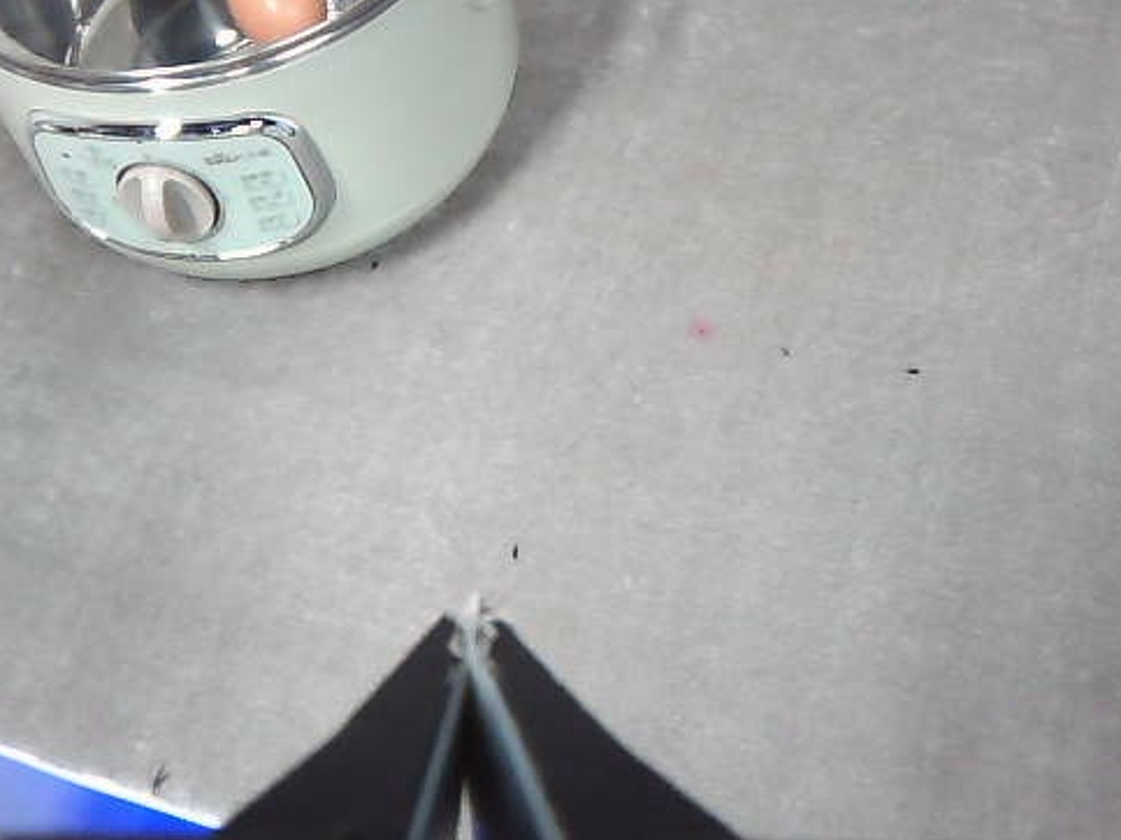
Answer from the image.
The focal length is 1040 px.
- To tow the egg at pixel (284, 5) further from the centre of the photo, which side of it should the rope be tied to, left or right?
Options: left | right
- left
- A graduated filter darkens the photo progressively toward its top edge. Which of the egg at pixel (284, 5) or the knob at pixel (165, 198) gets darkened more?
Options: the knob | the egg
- the egg
